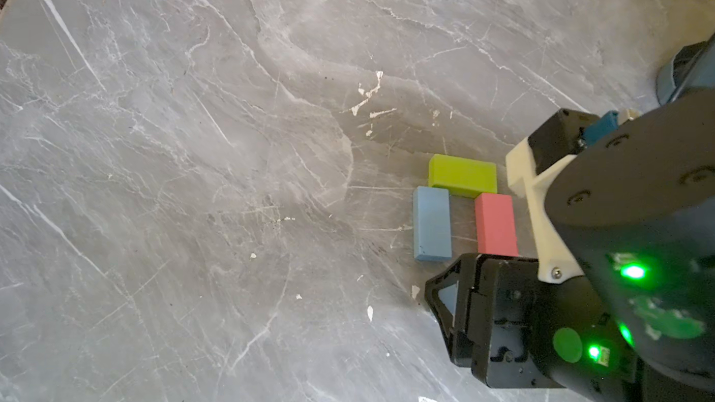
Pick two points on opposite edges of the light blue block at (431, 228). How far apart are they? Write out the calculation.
True size ~ 6.3 cm
Edge pixels: (430, 187), (433, 260)
Apparent size = sqrt((433 - 430)**2 + (260 - 187)**2) = 73 px
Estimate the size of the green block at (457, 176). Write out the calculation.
True size ~ 6.4 cm
Edge pixels: (429, 172), (497, 182)
Apparent size = sqrt((497 - 429)**2 + (182 - 172)**2) = 69 px
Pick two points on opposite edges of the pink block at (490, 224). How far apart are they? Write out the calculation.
True size ~ 3.3 cm
Edge pixels: (476, 226), (514, 223)
Apparent size = sqrt((514 - 476)**2 + (226 - 223)**2) = 38 px
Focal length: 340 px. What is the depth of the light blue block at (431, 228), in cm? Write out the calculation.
Distance = focal length * true size / apparent size = 340 * 6.3 / 73 = 29.3 cm
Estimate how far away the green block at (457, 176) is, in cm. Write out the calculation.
Distance = focal length * true size / apparent size = 340 * 6.4 / 69 = 31.5 cm
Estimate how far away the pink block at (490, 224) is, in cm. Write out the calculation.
Distance = focal length * true size / apparent size = 340 * 3.3 / 38 = 29.5 cm
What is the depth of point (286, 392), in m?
0.26
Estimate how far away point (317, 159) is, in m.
0.32
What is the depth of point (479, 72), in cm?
37.0
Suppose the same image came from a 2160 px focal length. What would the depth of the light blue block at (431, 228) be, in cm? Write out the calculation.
Distance = focal length * true size / apparent size = 2160 * 6.3 / 73 = 186.4 cm
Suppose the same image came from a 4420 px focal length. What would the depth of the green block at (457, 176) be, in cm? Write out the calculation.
Distance = focal length * true size / apparent size = 4420 * 6.4 / 69 = 410.0 cm
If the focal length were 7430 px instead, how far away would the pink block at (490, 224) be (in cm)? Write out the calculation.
Distance = focal length * true size / apparent size = 7430 * 3.3 / 38 = 645.2 cm
